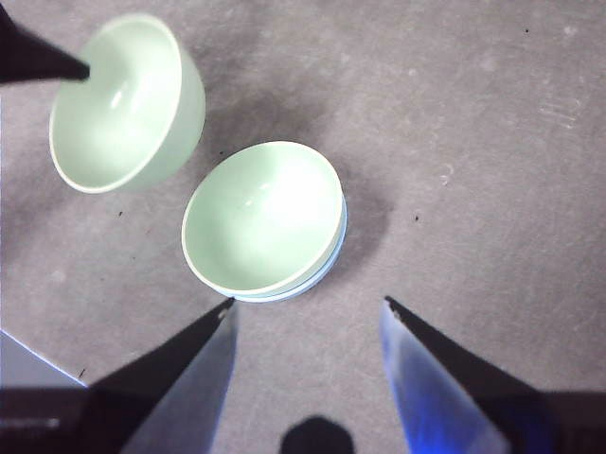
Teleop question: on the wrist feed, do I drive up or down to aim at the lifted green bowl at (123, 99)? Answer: As shown by the wrist cam, the gripper reaches the lifted green bowl at (123, 99) in aim by moving up.
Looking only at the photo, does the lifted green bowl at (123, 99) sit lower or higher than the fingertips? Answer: The lifted green bowl at (123, 99) is higher in the photo.
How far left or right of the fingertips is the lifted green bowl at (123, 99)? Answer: The left/right displacement of the lifted green bowl at (123, 99) relative to the tool tip is 16.5 cm left.
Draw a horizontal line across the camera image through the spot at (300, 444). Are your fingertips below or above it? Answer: The fingertips appear above the spot at (300, 444) in the camera image.
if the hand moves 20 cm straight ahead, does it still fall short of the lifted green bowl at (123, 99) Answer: yes
